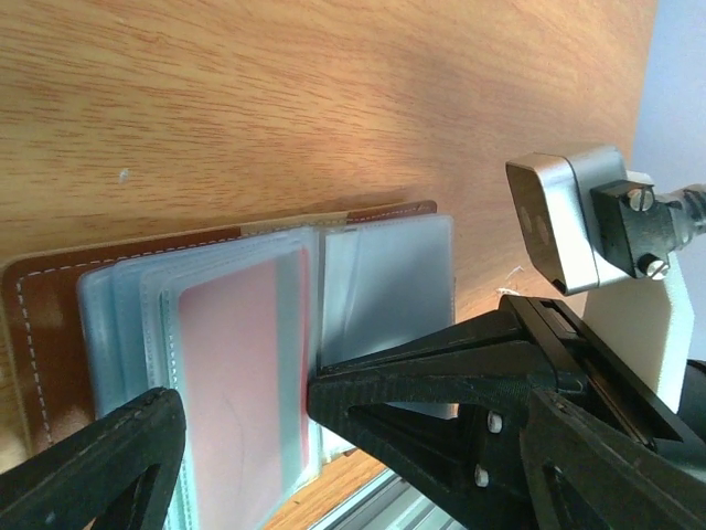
<question>Given point x=103, y=97 and point x=213, y=105, return the one closer to the camera.</question>
<answer>Point x=103, y=97.</answer>
<question>Which one is more in the foreground, point x=366, y=223 or point x=525, y=358?</question>
<answer>Point x=525, y=358.</answer>
<question>What depth does the camera see point x=342, y=314 at (centimeters)?</question>
<answer>Around 15.8 centimeters.</answer>
<question>How far is point x=152, y=257 away from point x=366, y=223 (centimeters)?</question>
<answer>Around 7.8 centimeters.</answer>
<question>Looking at this photo, what's the depth of point x=594, y=199 (centimeters)?</question>
<answer>Around 11.6 centimeters.</answer>
<question>depth from camera for point x=152, y=257
Give it in centimeters.</question>
<answer>Around 10.7 centimeters.</answer>
